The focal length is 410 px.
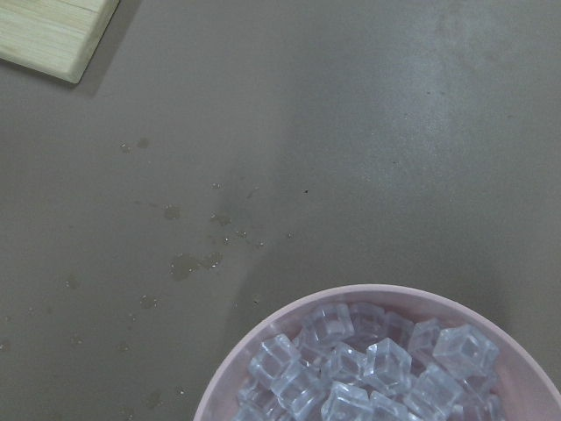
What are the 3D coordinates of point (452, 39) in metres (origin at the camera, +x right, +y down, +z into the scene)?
(0.146, -0.145, 0.344)

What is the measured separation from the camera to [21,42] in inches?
14.29

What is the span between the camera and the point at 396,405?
0.240 metres

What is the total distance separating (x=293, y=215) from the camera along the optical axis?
328mm

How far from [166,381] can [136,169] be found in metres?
0.174

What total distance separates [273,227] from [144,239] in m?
0.108

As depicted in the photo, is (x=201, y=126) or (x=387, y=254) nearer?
(x=387, y=254)

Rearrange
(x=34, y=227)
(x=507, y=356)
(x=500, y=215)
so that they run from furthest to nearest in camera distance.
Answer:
(x=34, y=227) → (x=500, y=215) → (x=507, y=356)

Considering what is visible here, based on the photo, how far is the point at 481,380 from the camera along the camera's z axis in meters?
0.235

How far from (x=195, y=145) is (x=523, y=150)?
0.267 meters

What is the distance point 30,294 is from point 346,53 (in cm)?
33.6

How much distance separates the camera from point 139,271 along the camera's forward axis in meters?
0.331

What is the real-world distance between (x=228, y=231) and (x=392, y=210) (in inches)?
5.22

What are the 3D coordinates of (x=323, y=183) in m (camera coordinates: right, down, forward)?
(0.034, -0.021, 0.331)

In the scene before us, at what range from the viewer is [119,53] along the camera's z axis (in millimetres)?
371

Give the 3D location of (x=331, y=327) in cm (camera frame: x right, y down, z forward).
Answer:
(3.1, 7.3, 25.0)

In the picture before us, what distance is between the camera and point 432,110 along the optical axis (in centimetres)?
33.4

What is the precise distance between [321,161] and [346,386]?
0.563 feet

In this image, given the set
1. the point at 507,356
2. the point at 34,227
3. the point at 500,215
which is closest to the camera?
the point at 507,356

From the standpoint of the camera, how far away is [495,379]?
0.237 meters

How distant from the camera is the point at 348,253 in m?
0.319

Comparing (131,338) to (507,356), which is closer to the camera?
(507,356)
